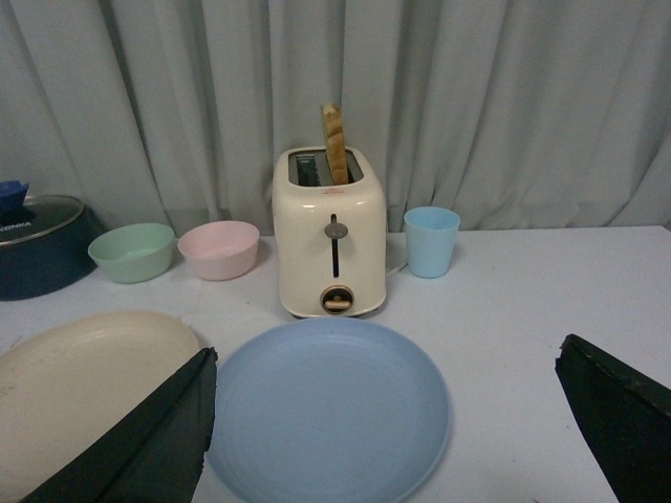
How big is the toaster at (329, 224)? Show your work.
Actual size: about 19.2 cm
Edges: (328, 166), (332, 314)
Size in the image = sqrt((332 - 328)^2 + (314 - 166)^2) = 148 px
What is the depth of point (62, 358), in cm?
47.2
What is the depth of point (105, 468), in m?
0.064
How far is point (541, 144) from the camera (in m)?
0.631
